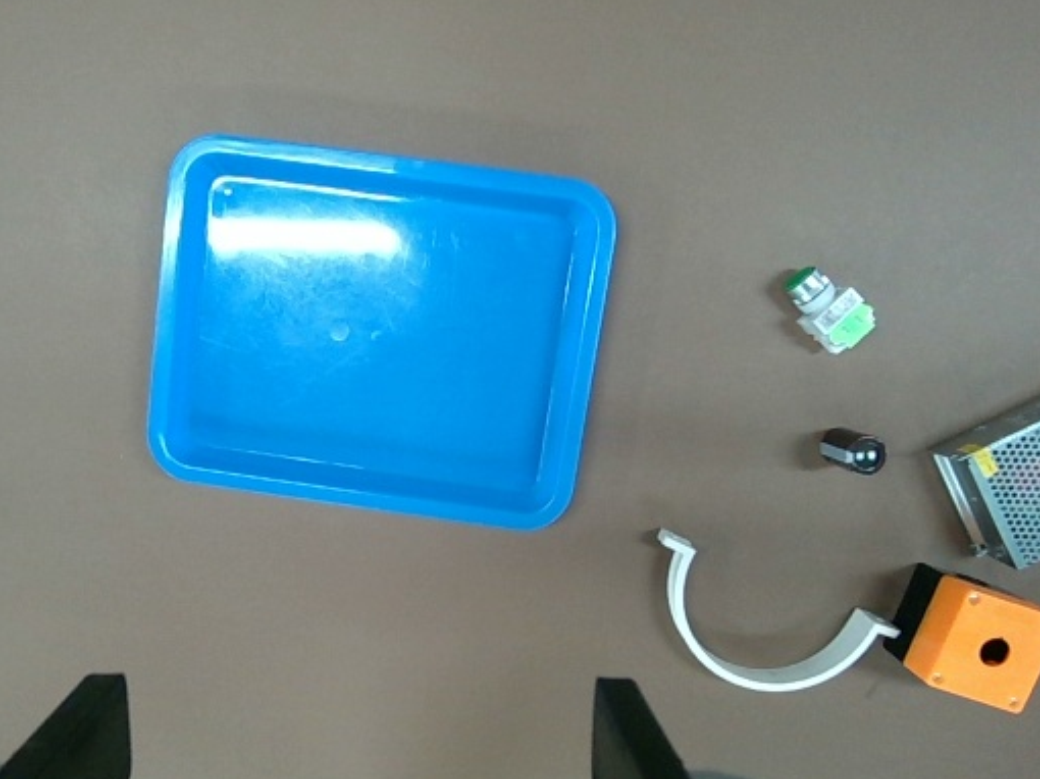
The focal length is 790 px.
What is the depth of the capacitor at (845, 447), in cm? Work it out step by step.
Actual span ≈ 4.7 cm
Edges: (821, 440), (883, 460)
Apparent span = √((883 - 821)² + (460 - 440)²) = 65 px
Depth = focal length × actual span / apparent span = 790 × 4.7 / 65 = 57.1 cm
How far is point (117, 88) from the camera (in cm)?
60.3
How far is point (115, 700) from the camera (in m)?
0.144
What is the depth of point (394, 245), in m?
0.610
